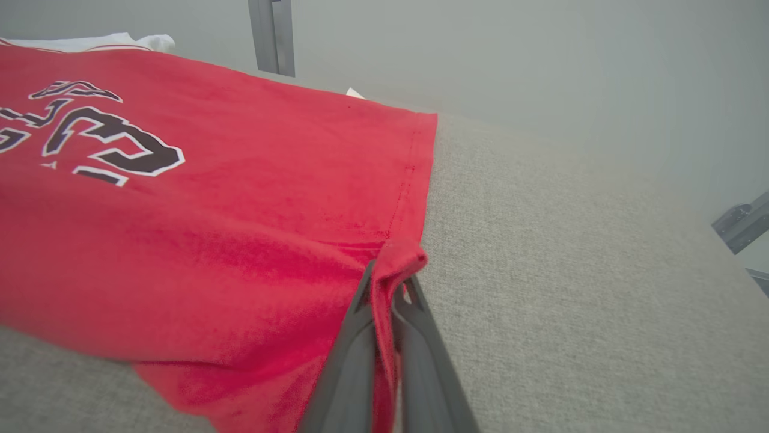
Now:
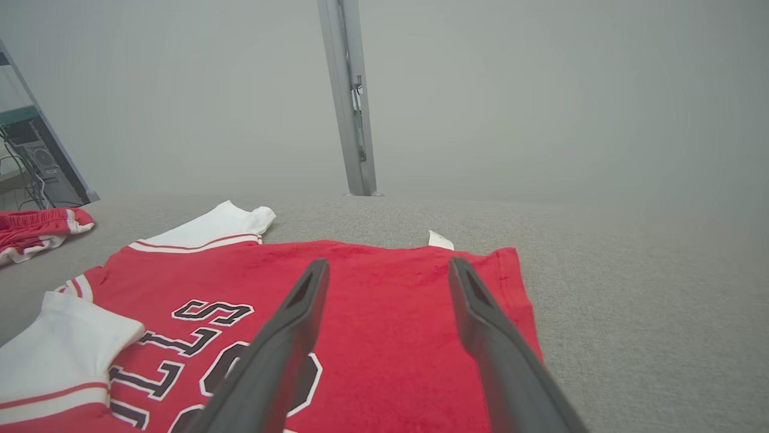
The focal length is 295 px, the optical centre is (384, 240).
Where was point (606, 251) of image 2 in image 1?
[545, 189]
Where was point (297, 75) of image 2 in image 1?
out of view
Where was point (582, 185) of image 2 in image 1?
[533, 117]
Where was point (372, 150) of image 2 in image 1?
[294, 18]
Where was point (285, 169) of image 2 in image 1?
[173, 27]
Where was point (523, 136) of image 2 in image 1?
[484, 39]
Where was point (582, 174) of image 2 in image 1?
[536, 104]
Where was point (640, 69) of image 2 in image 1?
out of view
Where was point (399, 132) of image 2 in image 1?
out of view
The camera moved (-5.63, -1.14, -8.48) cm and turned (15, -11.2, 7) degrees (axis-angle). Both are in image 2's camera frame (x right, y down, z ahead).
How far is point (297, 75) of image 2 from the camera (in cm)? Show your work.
In image 1: out of view, so can't triangulate
Estimated depth: about 62.8 cm
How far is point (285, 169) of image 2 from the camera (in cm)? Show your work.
In image 1: (173, 27)
Lens distortion: too large to triangulate
Estimated depth: about 76.2 cm
